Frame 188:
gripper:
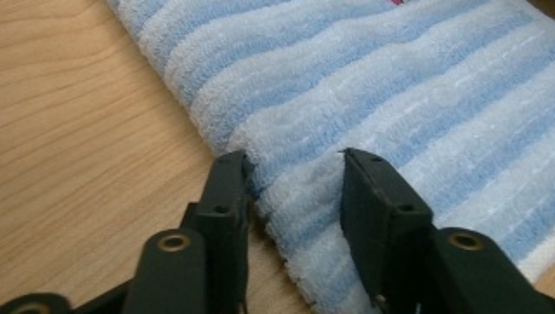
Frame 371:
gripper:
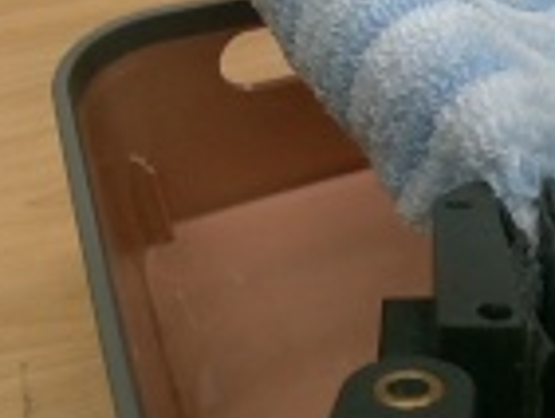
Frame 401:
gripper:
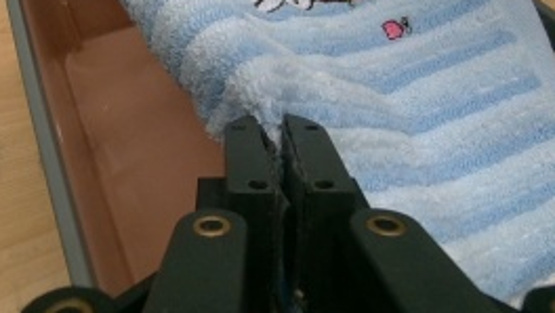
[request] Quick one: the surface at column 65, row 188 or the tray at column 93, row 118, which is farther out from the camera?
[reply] the tray at column 93, row 118
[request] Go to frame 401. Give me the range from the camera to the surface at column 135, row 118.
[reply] 0.244 m
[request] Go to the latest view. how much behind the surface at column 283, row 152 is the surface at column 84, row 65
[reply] 0.154 m
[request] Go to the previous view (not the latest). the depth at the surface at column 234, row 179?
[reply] 0.340 m
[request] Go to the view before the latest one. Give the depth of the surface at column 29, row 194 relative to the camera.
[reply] 0.368 m
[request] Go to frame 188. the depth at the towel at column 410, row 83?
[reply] 0.119 m
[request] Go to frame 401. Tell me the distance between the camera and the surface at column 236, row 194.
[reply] 0.080 m
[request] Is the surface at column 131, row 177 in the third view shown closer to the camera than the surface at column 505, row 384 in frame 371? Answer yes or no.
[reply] no
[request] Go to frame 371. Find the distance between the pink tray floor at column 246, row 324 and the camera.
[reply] 0.306 m
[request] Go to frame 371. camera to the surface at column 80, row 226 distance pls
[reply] 0.224 m
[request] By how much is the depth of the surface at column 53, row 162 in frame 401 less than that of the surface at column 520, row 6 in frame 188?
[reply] 0.041 m
